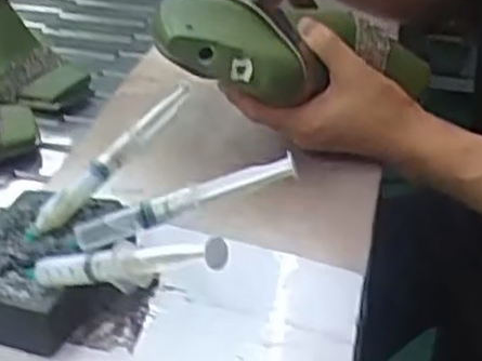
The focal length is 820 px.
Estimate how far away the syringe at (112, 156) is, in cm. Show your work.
Opposite edges: (31, 237), (186, 83)
True size: about 14.6 cm
Size in the image = sqrt((186 - 31)^2 + (237 - 83)^2) = 218 px
Distance from the camera = focal length * true size / size in the image = 820 * 14.6 / 218 = 54.9 cm
